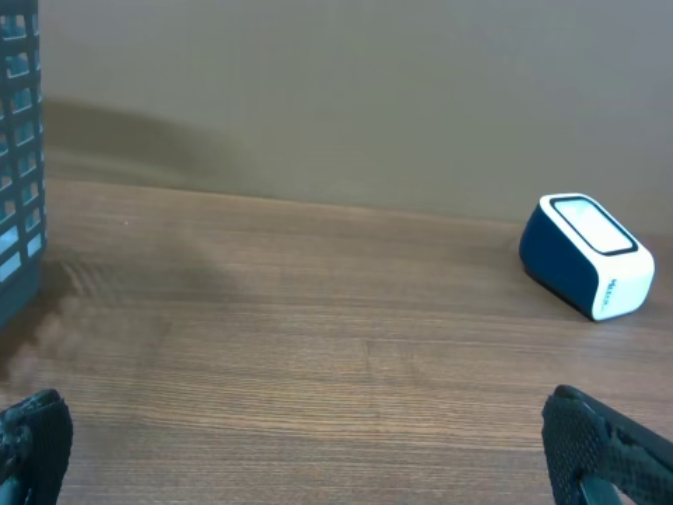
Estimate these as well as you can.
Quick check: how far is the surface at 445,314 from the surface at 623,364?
roughly 157 millimetres
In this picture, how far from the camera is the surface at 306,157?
roughly 603 millimetres
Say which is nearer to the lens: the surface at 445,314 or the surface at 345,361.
the surface at 345,361
